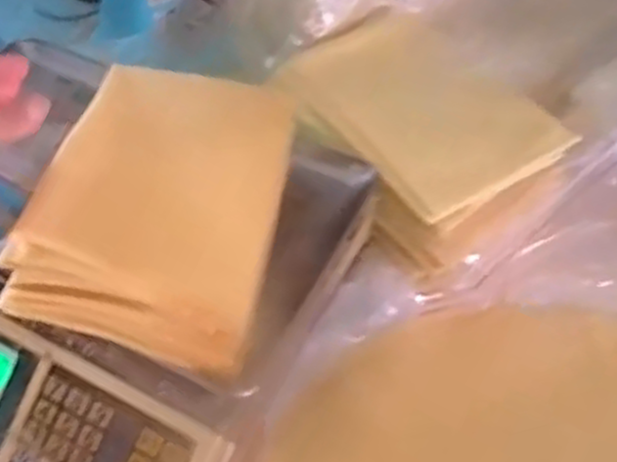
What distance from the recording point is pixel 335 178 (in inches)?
23.09

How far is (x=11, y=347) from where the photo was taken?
0.488m

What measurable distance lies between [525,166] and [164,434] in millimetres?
369

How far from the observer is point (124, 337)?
0.456 metres

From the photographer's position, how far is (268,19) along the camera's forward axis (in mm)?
728

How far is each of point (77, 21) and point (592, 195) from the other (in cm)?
52.6

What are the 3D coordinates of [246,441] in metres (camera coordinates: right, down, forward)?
(-0.042, 0.136, 0.511)

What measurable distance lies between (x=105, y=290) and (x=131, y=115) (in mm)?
117

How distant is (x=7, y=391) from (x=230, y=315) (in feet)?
0.525

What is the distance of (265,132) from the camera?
517mm

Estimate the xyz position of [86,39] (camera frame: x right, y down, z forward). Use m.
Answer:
(-0.230, -0.199, 0.781)

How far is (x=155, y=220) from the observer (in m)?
0.458

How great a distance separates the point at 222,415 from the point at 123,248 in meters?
0.117

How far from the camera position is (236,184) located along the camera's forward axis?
0.484 meters

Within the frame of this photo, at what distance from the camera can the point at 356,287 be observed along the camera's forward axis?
0.612 m

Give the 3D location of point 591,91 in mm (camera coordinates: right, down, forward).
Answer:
(238, -122, 744)

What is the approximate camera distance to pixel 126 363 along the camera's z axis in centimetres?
48.6

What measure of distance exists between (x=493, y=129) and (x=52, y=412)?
410mm
